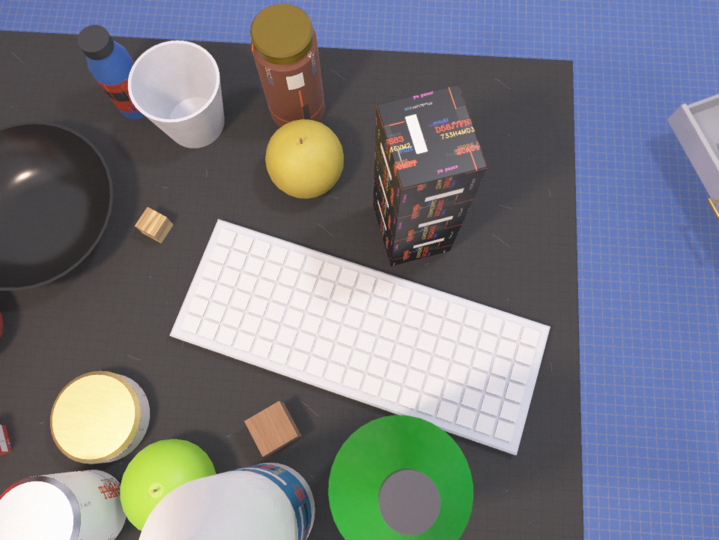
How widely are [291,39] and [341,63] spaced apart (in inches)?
6.49

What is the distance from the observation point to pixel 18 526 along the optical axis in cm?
49.3

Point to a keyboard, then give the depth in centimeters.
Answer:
[364,334], 62.3 centimeters

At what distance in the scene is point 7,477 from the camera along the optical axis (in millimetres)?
608

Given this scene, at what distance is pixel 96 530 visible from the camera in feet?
1.74

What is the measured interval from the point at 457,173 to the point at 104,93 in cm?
46.3

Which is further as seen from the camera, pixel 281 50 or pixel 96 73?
pixel 96 73

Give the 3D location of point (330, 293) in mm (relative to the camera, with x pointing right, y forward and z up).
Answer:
(-29, 634, -24)

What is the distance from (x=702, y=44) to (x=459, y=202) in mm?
1669

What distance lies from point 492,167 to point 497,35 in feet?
4.20

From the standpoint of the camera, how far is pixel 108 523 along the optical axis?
55.4 cm

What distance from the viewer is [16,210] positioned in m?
0.68

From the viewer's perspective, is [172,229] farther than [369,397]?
Yes

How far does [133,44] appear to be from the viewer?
73.0 cm

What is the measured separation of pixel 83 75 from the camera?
721 mm

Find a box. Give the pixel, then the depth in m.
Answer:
(425, 172), 0.457 m

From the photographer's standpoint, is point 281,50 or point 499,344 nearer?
point 281,50

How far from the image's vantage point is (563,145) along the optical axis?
69.2 cm

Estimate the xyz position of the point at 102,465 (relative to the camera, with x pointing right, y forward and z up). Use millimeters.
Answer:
(-249, 610, -189)
